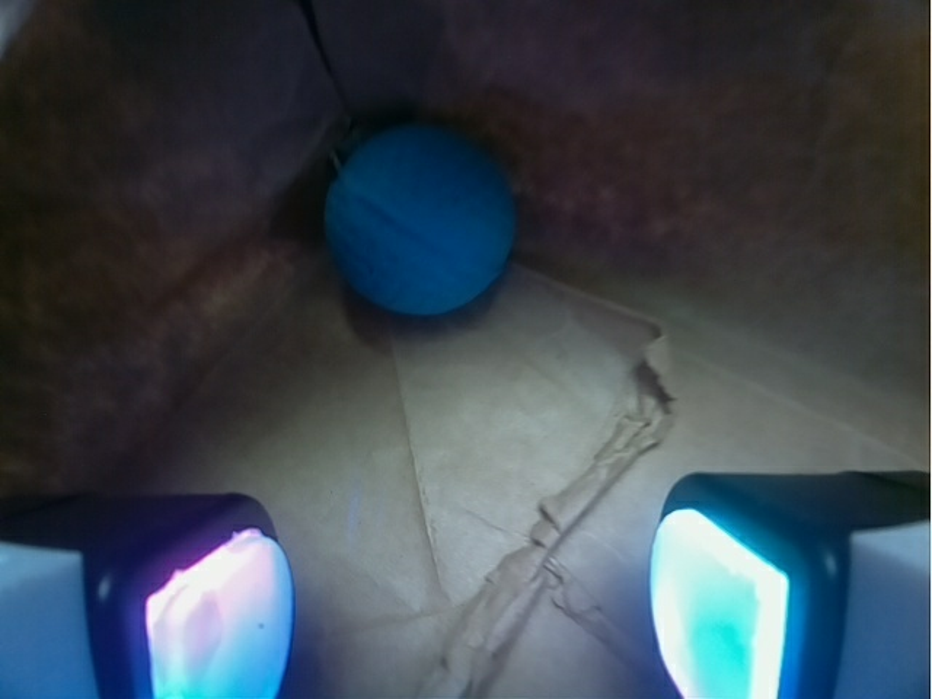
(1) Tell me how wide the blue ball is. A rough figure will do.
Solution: 4 centimeters.
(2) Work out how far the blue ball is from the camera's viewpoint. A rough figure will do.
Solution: 9 centimeters.
